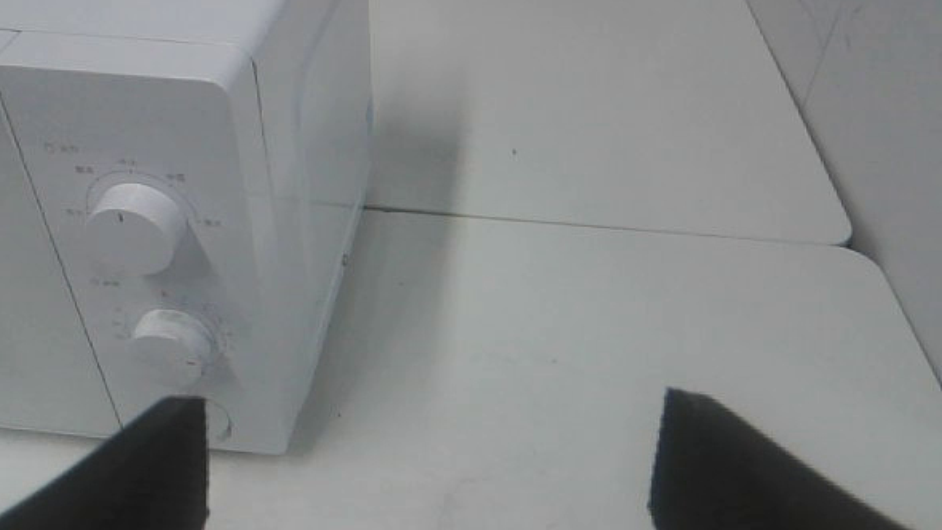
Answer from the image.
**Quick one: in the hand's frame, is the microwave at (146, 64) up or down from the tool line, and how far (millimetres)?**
Go 28 mm up.

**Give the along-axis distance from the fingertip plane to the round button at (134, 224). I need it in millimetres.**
208 mm in the pointing direction.

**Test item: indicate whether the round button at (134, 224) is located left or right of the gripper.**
The answer is left.

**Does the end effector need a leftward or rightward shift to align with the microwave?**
My answer: left.

